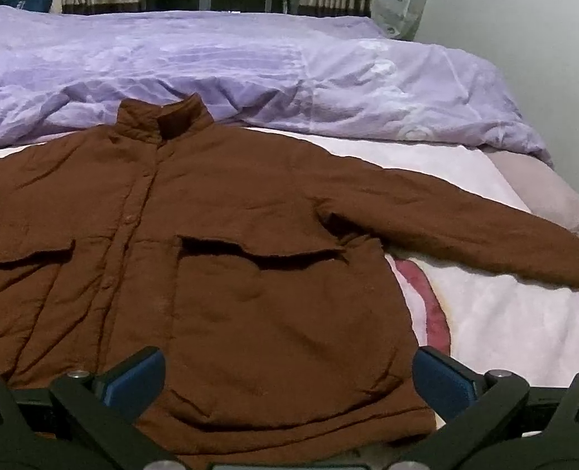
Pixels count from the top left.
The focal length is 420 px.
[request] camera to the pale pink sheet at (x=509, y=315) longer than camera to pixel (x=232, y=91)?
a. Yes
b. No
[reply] b
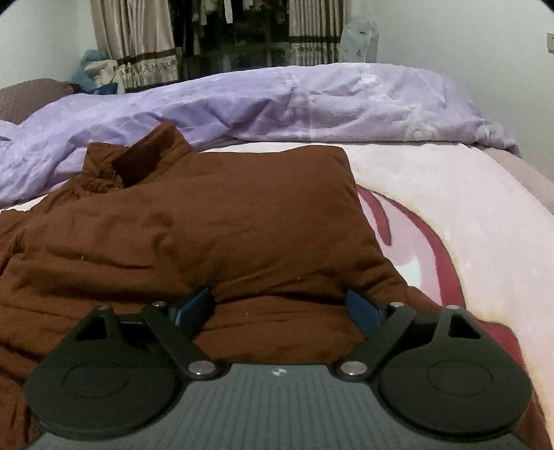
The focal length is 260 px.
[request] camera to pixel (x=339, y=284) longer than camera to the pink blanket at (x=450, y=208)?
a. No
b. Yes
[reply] a
